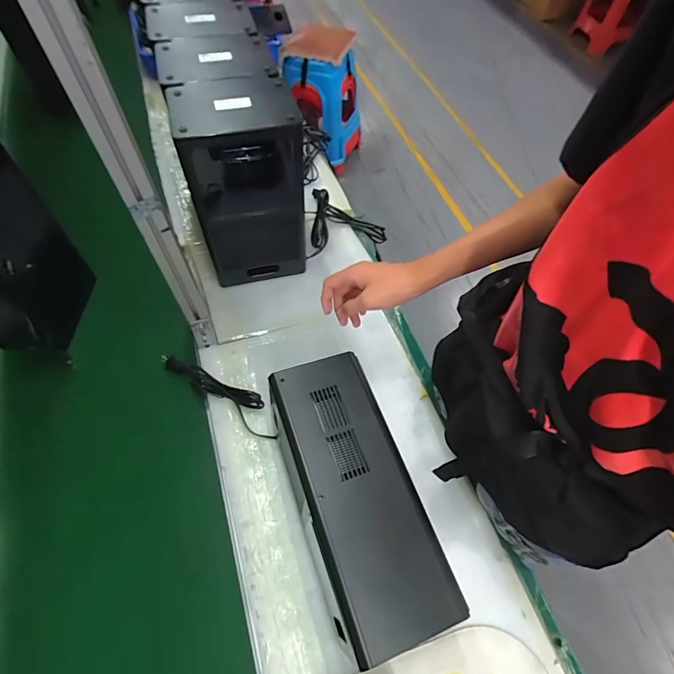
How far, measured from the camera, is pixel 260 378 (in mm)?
782

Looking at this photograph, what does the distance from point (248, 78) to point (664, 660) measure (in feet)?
6.347

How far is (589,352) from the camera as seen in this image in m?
0.305

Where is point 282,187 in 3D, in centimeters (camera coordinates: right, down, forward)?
(-14.4, -39.7, 106.7)

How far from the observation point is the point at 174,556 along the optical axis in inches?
44.44

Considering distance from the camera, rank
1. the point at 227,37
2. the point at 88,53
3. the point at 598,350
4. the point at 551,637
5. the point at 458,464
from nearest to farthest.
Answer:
the point at 598,350, the point at 88,53, the point at 458,464, the point at 551,637, the point at 227,37

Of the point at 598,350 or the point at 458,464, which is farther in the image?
the point at 458,464

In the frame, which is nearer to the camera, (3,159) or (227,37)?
(3,159)

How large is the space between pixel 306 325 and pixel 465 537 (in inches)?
19.17

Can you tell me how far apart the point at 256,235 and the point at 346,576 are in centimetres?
59.8

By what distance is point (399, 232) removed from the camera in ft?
6.888

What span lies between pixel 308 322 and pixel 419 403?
283 millimetres

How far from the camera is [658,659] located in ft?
4.106

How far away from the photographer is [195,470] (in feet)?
3.735

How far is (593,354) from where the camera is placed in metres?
0.300

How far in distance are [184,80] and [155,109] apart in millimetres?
647

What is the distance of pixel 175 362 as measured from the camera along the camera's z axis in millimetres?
781

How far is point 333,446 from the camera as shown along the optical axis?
52.5cm

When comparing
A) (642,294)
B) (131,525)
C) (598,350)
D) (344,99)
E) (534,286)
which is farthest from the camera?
(344,99)

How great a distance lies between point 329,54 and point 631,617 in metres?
2.680

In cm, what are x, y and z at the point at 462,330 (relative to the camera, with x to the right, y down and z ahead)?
(18.1, -0.9, 58.0)

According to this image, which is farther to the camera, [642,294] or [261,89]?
[261,89]

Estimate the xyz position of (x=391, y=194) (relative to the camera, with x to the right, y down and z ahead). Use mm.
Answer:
(291, -759, 2131)
